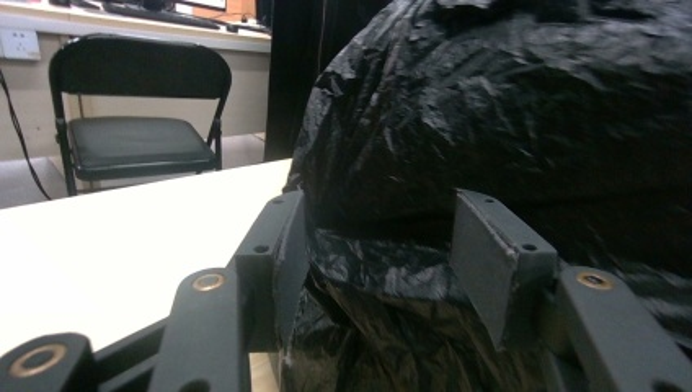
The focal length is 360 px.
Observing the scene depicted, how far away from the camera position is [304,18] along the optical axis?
1.515 m

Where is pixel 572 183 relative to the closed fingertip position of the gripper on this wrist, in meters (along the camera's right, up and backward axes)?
(0.070, 0.012, -0.010)

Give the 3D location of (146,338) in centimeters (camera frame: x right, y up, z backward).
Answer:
(-3.6, -2.5, -6.3)

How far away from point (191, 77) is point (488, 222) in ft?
3.622

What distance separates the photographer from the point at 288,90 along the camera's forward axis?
1.604 m

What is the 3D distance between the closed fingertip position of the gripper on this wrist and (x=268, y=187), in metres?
0.476

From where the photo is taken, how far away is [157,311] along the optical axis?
0.319 metres

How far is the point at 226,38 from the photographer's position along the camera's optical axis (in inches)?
63.90

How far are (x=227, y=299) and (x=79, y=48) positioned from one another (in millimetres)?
1037

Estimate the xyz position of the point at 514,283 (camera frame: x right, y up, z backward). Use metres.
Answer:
(0.034, -0.018, -0.071)

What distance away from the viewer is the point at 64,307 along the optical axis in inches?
11.91

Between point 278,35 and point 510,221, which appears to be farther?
point 278,35

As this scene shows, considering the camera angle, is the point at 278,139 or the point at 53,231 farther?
the point at 278,139

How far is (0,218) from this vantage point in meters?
0.380

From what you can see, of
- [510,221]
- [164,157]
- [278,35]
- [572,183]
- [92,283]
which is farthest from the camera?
[278,35]

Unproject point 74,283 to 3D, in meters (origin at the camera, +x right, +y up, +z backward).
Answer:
(-0.253, -0.081, -0.326)

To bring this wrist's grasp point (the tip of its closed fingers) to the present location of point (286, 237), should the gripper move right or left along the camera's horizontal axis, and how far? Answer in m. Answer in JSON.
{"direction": "left", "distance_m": 0.023}

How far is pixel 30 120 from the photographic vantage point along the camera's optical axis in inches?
46.85

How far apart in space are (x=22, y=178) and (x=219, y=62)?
0.849m

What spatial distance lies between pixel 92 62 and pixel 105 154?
0.279 m

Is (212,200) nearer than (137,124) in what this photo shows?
Yes

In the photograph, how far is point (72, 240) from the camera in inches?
14.66

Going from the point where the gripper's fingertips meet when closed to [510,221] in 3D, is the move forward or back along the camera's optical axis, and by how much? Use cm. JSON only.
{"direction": "back", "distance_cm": 3.1}

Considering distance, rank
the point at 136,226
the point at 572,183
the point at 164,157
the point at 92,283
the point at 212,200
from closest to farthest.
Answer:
the point at 572,183 < the point at 92,283 < the point at 136,226 < the point at 212,200 < the point at 164,157

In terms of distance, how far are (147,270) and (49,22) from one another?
127.1 centimetres

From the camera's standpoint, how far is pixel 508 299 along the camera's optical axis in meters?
0.072

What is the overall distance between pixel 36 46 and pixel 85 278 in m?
1.249
